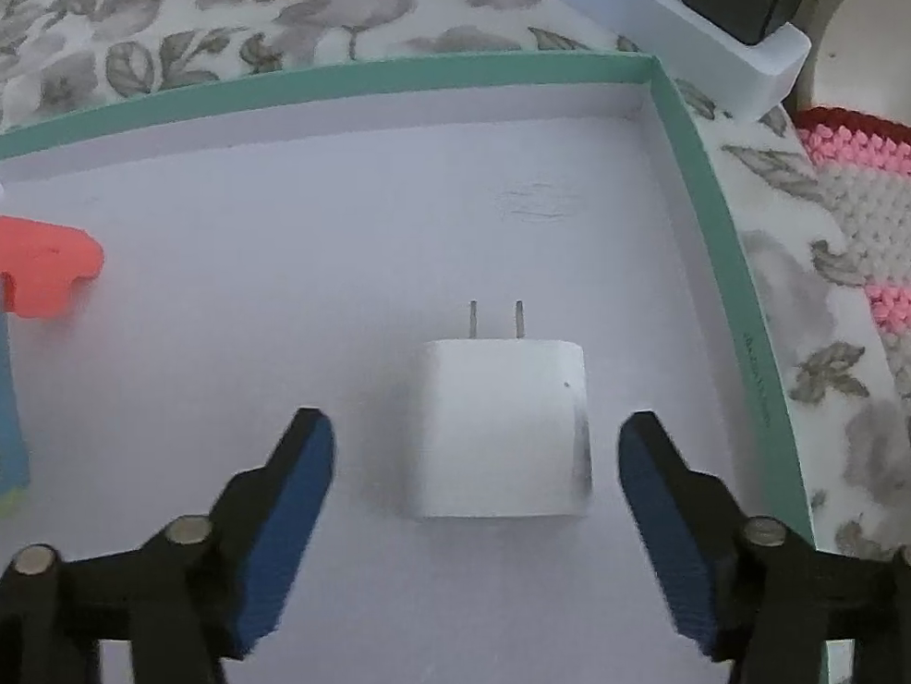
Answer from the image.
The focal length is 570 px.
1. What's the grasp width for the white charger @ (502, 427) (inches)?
1.6 in.
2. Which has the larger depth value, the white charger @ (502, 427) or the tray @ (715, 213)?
The tray.
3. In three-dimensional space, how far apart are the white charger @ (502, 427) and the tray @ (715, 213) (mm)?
88 mm.
